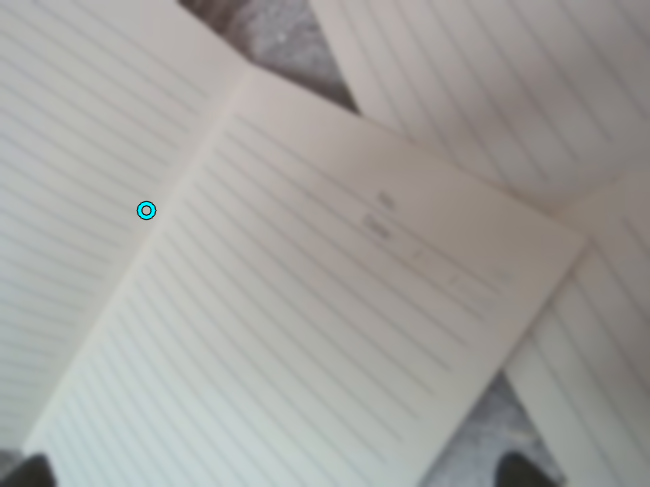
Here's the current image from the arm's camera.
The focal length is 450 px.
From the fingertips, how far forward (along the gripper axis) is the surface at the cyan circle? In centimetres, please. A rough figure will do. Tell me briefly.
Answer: 14 cm in the pointing direction.
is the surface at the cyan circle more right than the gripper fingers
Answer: no
